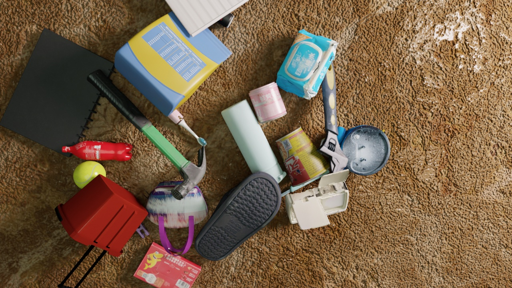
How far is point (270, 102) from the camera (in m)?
0.787
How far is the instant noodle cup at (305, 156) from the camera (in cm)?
83.5
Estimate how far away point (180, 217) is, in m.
0.808
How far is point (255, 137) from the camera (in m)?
0.798
